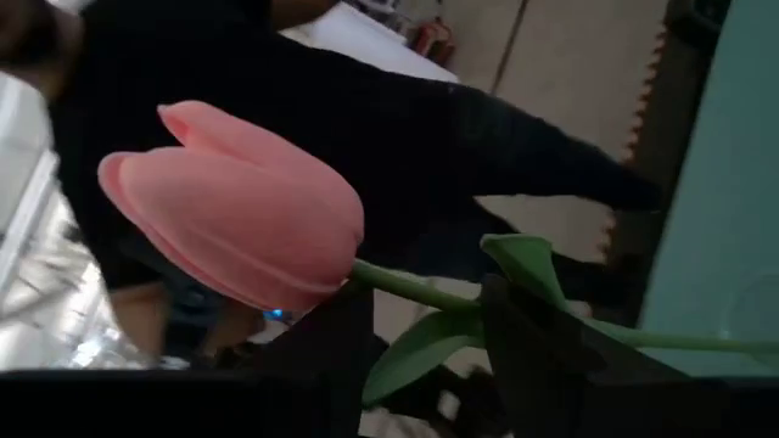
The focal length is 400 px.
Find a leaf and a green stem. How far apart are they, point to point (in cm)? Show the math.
Leaf: pixel (447, 330), depth: about 11.1 cm
Green stem: pixel (409, 290), depth: about 10.6 cm
Gap in the image plane: about 1.6 cm
Depth gap = 11.1 - 10.6 = 0.5 cm
Straight-line distance = sqrt(gap in the image plane^2 + depth gap^2) = sqrt(1.6^2 + 0.5^2) = 1.7 cm
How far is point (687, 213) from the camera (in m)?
0.334
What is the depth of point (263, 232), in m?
0.099
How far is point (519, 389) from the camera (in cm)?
8.0
